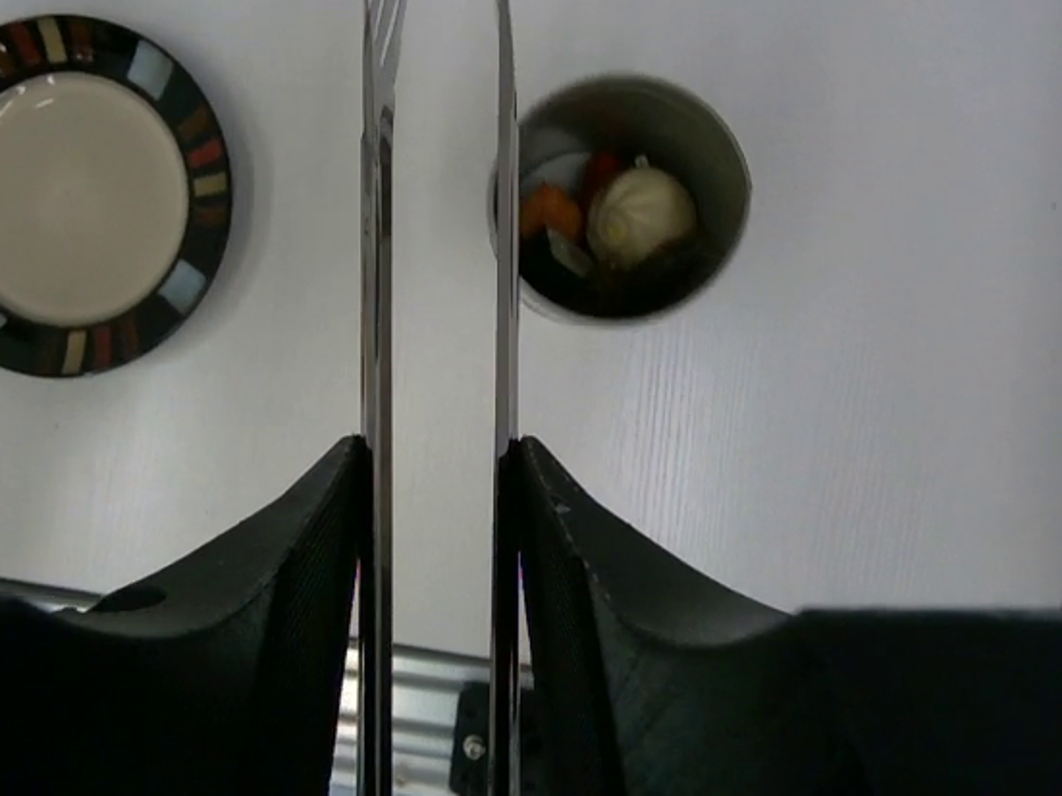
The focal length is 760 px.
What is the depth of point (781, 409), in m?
0.456
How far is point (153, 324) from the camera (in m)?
0.459
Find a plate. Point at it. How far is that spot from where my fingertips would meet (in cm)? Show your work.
Where the fingertips would meet: pixel (435, 442), depth: about 14.9 cm
Plate: pixel (58, 178), depth: about 47.3 cm
Forward = object depth - fingertip depth = 47.3 - 14.9 = 32.4 cm
Right of the fingertips: about -24.6 cm
Down from the fingertips: about -12.2 cm
Total distance = sqrt(forward^2 + right^2 + down^2) = sqrt(32.4^2 + (-24.6)^2 + (-12.2)^2) = 42.5 cm
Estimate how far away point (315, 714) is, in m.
0.087
